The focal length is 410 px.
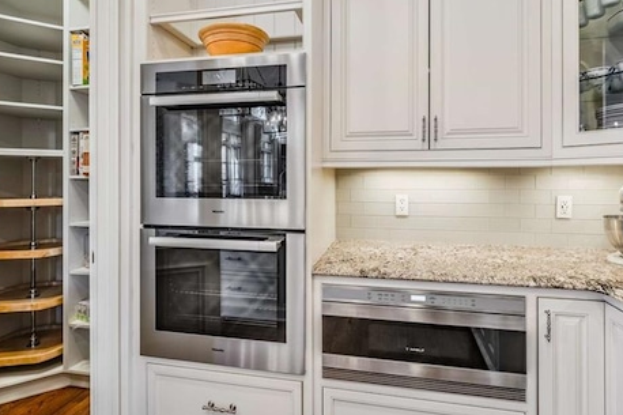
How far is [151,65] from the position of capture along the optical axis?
68.3 inches

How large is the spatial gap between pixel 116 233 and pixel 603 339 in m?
1.88

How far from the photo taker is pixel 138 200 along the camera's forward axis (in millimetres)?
1788

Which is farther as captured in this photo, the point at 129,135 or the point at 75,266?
the point at 75,266

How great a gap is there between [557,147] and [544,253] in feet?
1.64

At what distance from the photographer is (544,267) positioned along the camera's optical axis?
5.30 ft

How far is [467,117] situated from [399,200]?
58cm

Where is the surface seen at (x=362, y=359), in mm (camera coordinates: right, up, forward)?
(197, -581, 1624)

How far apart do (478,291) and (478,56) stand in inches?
37.7

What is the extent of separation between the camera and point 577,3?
5.16 ft

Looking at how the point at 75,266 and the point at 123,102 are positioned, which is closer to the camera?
the point at 123,102

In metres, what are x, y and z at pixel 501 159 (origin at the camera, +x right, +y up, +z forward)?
(0.80, 0.20, 1.71)

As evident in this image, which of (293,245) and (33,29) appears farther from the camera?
(33,29)

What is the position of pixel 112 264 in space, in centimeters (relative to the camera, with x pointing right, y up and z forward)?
(-85, -24, 177)

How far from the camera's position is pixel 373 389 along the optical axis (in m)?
1.63

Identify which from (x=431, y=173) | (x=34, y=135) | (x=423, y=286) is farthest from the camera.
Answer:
(x=34, y=135)

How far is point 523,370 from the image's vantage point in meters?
1.49

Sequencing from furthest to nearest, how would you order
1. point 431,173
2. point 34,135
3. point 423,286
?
point 34,135 → point 431,173 → point 423,286

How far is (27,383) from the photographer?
2420 millimetres

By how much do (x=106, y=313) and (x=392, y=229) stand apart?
1.39m

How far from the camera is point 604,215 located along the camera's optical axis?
179 centimetres

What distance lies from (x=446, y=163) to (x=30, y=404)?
8.40 ft

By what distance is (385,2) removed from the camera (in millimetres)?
1743
